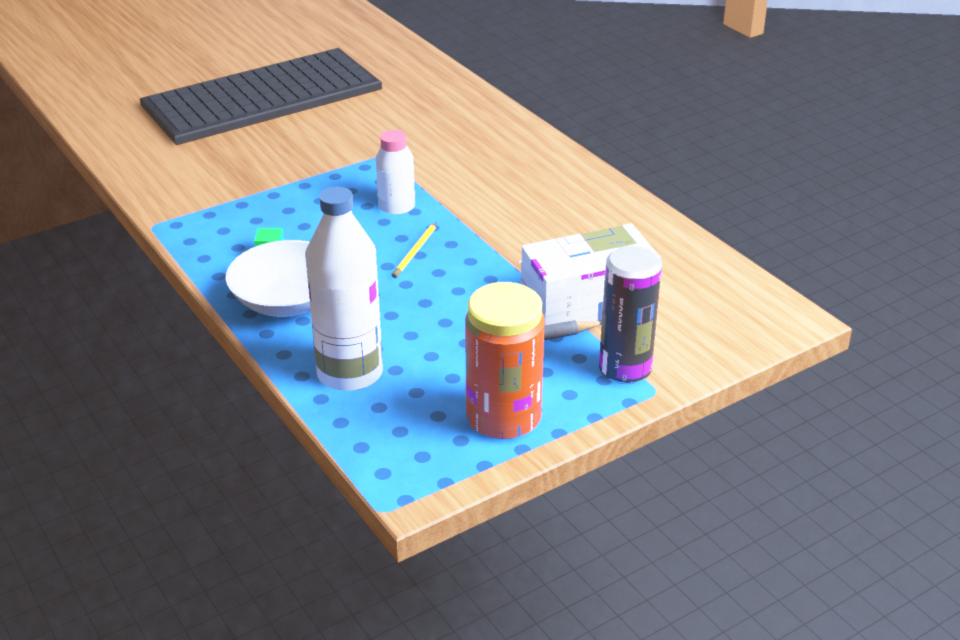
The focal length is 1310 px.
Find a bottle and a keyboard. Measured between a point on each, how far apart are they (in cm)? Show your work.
Bottle: pixel (394, 173), depth ≈ 152.0 cm
Keyboard: pixel (258, 95), depth ≈ 176.4 cm
Gap in the image plane ≈ 23.9 cm
Depth gap = 176.4 - 152.0 = 24.4 cm
Distance = √(gap in the image plane² + depth gap²) = √(23.9² + 24.4²) = 34.2 cm
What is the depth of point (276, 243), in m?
1.437
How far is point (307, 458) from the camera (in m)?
2.151
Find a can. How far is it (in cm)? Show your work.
Pixel: (629, 314)
Edge pixels: (625, 383), (634, 246)
Size in pixels = √((634 - 625)² + (383 - 246)²) = 137 px
Actual size ≈ 13.9 cm
Distance = focal length × actual size / size in pixels = 1310 × 13.9 / 137 = 132.9 cm
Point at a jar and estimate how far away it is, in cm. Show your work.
Pixel: (504, 360)
Edge pixels: (504, 282), (504, 438)
Size in pixels = 438 - 282 = 156 px
Actual size ≈ 14.7 cm
Distance = focal length × actual size / size in pixels = 1310 × 14.7 / 156 = 123.4 cm
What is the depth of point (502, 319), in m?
1.154
